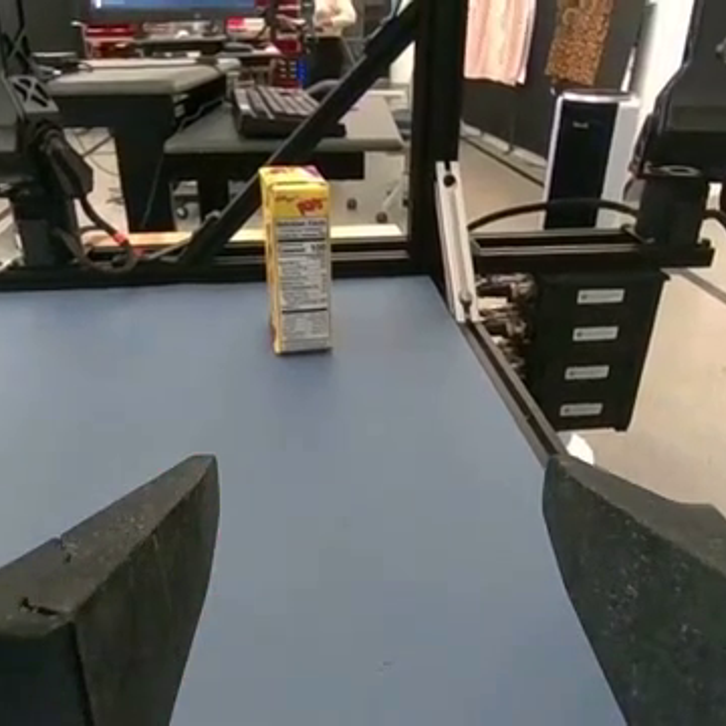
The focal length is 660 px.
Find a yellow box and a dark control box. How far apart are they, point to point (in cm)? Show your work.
Yellow box: pixel (293, 188), depth ≈ 42.3 cm
Dark control box: pixel (585, 311), depth ≈ 63.4 cm
Difference across the image ≈ 28.1 cm
Depth difference = 63.4 − 42.3 = 21.1 cm
Total distance = √(difference across the image² + depth difference²) = √(28.1² + 21.1²) = 35.1 cm
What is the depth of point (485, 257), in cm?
61.8
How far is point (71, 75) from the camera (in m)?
1.026
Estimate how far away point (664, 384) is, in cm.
201.2
